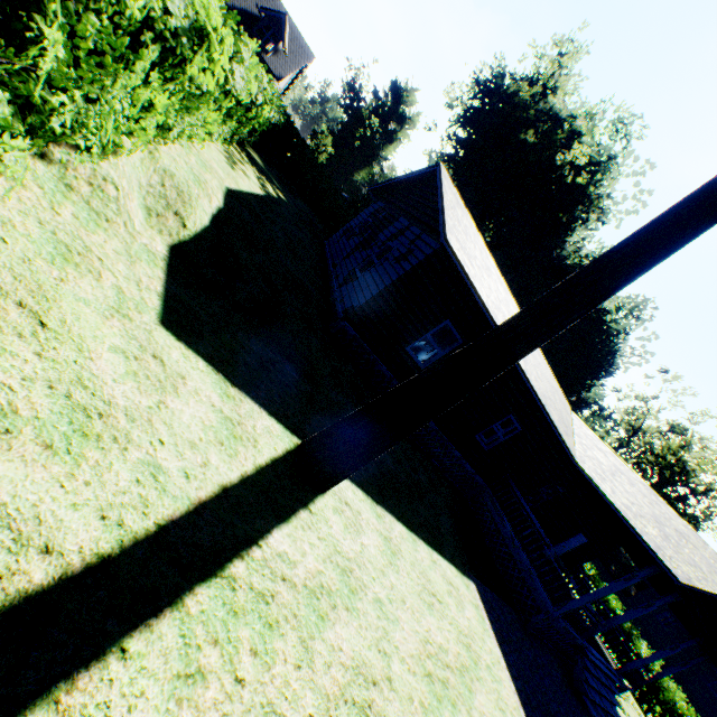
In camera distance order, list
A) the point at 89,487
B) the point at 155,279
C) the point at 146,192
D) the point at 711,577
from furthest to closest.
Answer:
the point at 711,577, the point at 146,192, the point at 155,279, the point at 89,487

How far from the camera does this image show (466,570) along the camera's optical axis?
388 inches

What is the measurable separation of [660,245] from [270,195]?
1273 cm

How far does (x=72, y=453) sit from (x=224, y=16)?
6703mm

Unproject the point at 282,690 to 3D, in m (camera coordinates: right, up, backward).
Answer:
(-0.70, -3.09, -3.34)

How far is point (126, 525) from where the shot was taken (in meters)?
3.04

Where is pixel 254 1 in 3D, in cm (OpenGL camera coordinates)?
(-902, 3107, -3122)

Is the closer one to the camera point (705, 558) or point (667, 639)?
point (705, 558)

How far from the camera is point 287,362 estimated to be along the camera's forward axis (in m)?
7.98

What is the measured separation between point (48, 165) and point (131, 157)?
1427 millimetres

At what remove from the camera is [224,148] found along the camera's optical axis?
11.8 metres

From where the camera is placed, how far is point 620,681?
1470cm

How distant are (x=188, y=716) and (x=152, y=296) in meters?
4.75

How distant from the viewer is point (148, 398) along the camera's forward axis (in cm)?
405

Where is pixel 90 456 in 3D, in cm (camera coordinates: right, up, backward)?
(-234, -86, -313)

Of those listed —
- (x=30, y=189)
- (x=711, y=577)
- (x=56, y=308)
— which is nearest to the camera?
(x=56, y=308)

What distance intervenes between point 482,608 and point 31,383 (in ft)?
34.2

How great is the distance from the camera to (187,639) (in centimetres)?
292

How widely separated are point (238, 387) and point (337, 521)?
107 inches

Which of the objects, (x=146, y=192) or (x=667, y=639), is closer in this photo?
(x=146, y=192)

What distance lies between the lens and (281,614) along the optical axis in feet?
12.6

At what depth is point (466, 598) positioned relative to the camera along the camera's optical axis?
861 centimetres

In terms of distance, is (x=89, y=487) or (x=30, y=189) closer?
(x=89, y=487)
